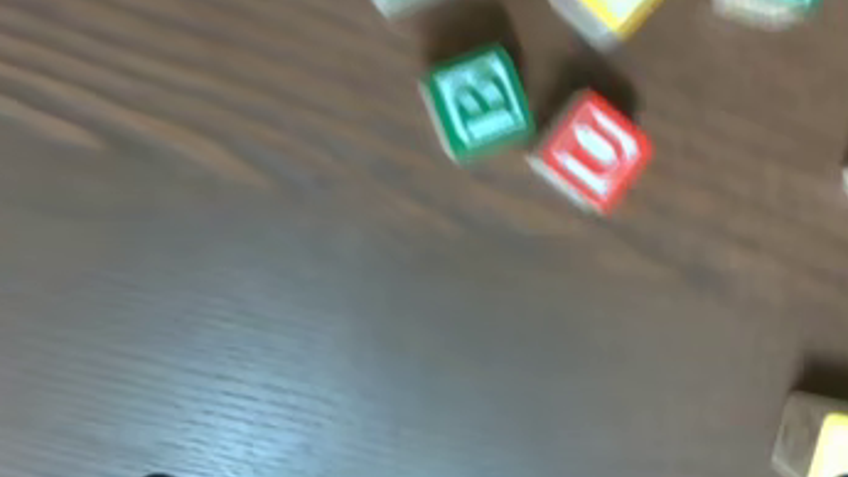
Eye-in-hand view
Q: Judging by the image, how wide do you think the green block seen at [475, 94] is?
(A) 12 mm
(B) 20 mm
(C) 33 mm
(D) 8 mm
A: (C)
